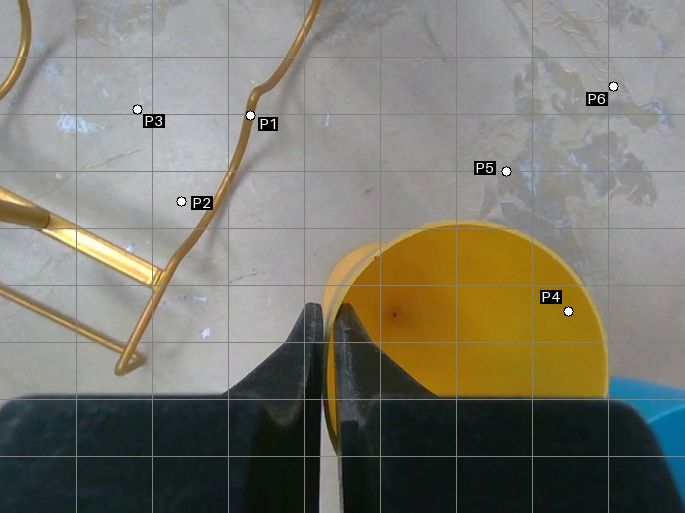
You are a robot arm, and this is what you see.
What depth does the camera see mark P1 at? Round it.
30 cm.

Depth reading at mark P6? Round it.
32 cm.

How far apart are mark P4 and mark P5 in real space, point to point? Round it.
19 cm.

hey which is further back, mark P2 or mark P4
Mark P2.

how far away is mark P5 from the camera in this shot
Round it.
31 cm.

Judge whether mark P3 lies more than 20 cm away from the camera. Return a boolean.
True

